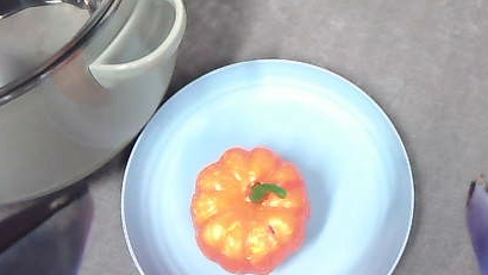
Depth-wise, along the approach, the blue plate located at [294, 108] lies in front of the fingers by two hundred seventy-five millimetres.
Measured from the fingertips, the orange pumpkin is two hundred five millimetres away.
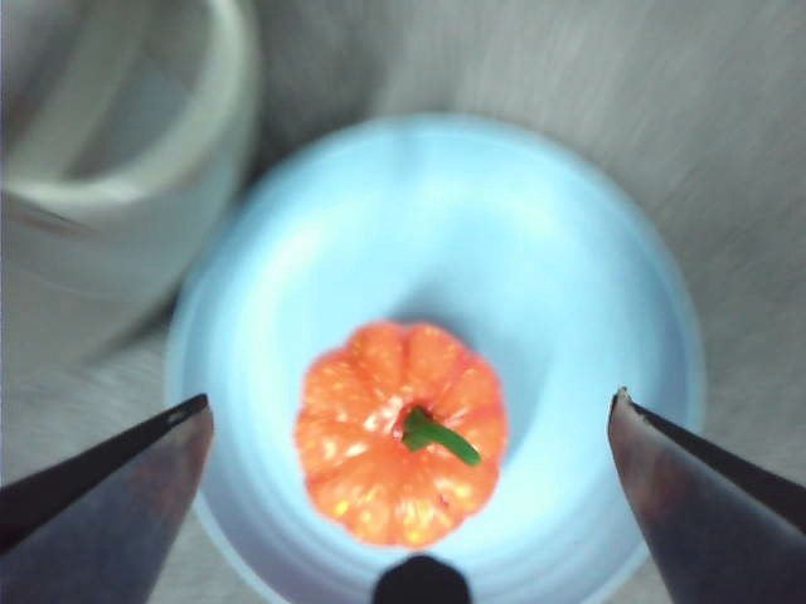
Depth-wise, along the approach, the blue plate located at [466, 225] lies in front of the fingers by one hundred twenty-nine millimetres.
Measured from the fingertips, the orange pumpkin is fifty-five millimetres away.
